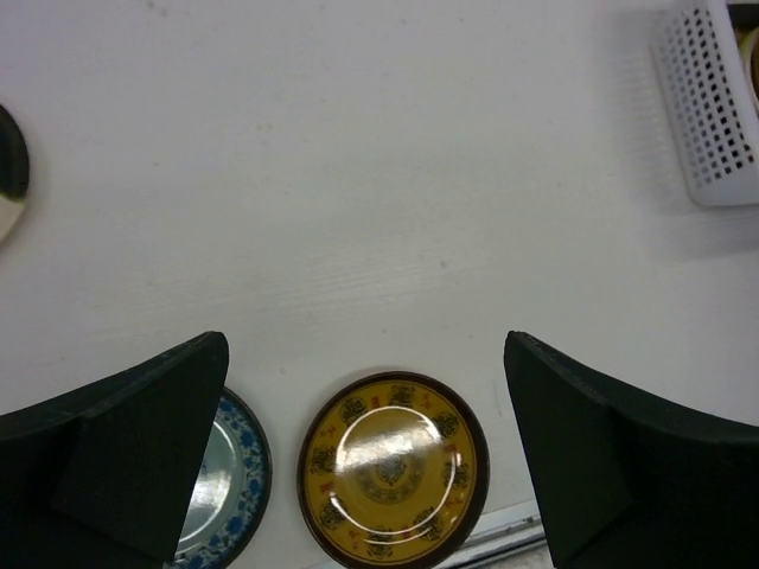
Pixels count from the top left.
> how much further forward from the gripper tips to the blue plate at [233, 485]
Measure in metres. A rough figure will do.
0.02 metres.
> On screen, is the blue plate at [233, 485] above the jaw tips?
No.
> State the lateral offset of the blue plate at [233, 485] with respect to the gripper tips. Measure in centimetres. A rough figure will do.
10 centimetres to the left.
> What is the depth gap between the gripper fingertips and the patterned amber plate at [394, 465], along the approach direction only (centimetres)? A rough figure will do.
4 centimetres.
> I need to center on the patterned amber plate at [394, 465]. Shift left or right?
Right.
